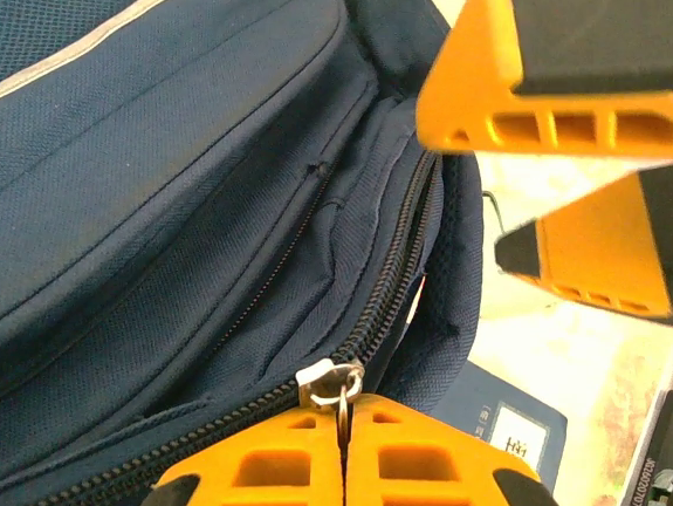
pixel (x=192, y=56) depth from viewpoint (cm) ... 16.3
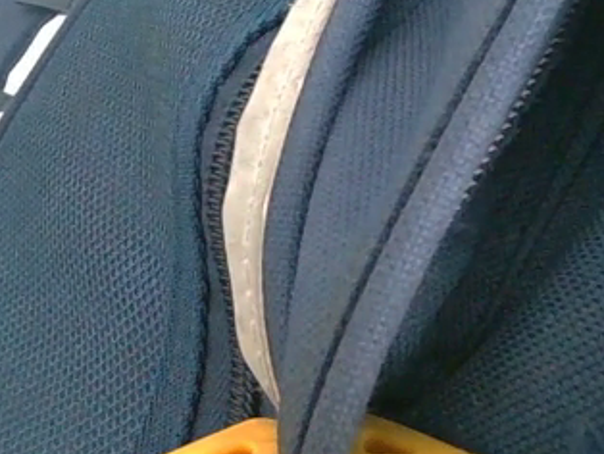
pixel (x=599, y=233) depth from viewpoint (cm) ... 8.7
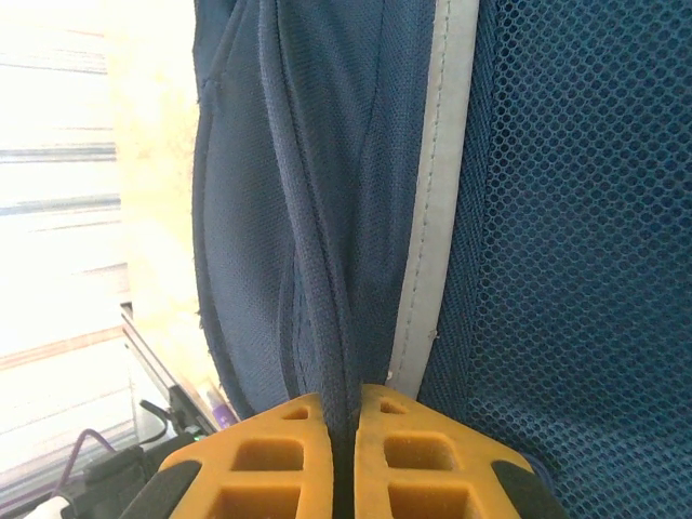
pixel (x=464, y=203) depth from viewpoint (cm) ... 11.2
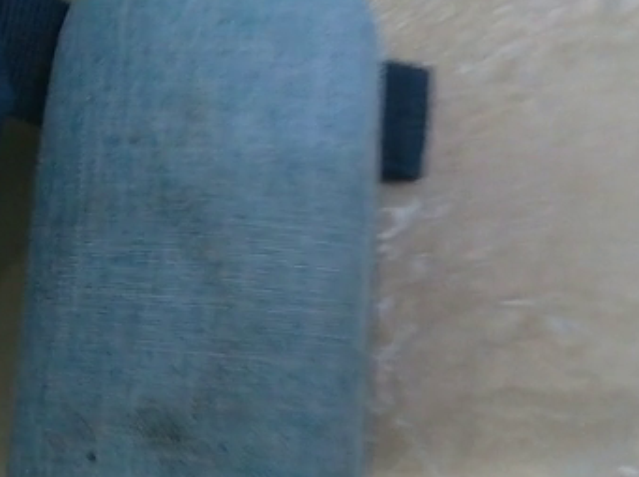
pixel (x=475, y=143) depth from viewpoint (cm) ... 16.1
